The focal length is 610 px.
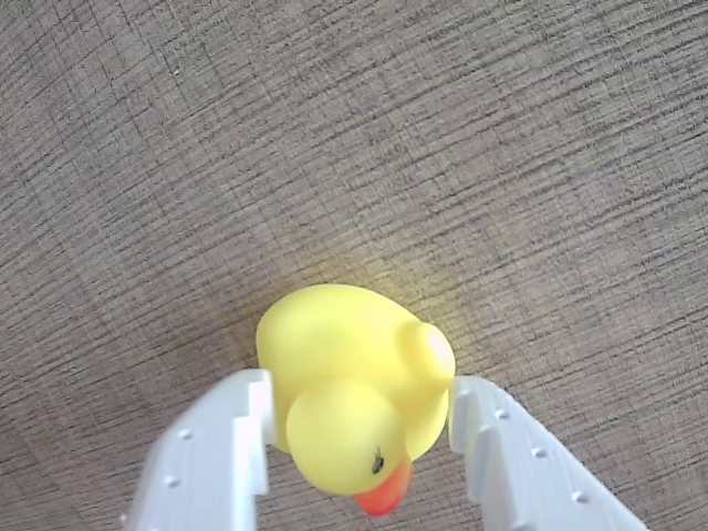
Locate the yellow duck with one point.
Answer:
[349, 371]

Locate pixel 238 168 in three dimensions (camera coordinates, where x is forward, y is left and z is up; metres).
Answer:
(0.103, 0.028, 0.016)

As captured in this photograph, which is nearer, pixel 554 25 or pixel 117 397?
pixel 554 25

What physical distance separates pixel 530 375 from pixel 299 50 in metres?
0.07

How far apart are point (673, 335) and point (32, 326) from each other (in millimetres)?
144

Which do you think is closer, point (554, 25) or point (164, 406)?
point (554, 25)

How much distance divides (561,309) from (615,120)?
36mm

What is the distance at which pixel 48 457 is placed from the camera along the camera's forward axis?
0.14 m

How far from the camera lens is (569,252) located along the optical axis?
0.338 ft

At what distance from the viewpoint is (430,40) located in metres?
0.09

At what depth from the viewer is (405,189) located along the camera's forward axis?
10.1 cm

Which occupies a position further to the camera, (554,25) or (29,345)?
(29,345)

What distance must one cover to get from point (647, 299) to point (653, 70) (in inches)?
1.68

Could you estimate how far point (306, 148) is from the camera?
0.10 m

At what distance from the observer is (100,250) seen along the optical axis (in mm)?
113

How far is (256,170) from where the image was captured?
0.10 metres

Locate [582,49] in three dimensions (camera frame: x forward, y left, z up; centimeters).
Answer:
(8.8, -3.0, 3.4)

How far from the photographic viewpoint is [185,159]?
0.10 metres
